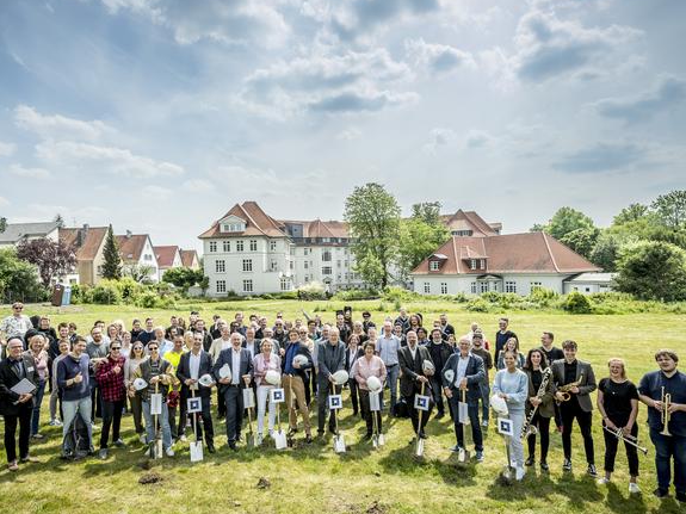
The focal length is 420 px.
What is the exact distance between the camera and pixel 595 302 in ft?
113

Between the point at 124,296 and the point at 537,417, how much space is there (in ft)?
140

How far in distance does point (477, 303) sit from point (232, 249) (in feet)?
105

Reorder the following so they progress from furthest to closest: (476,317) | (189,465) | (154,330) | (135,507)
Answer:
(476,317)
(154,330)
(189,465)
(135,507)

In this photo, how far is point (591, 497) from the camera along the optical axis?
664 centimetres

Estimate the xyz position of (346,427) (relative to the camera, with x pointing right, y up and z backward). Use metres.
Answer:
(0.05, -3.91, -9.53)

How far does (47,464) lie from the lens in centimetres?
703

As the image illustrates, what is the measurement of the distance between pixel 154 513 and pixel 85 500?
4.06 feet

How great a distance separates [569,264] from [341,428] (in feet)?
154

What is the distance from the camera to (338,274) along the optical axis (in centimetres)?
7995

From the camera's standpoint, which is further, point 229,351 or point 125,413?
point 125,413

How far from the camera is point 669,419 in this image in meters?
6.58

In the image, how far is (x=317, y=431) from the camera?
911cm

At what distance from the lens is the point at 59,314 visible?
30225 mm

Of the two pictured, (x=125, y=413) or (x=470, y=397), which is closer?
(x=470, y=397)

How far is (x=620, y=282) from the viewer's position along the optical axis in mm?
39304

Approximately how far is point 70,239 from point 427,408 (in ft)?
246

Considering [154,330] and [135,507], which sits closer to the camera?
[135,507]

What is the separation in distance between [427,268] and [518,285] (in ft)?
34.5

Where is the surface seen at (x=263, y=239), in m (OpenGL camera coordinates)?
(-10.94, 2.32, -55.77)

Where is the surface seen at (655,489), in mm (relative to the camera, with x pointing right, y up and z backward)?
(4740, -3578, -6835)

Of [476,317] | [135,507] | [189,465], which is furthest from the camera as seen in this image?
[476,317]

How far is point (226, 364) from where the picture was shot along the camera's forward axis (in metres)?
8.03
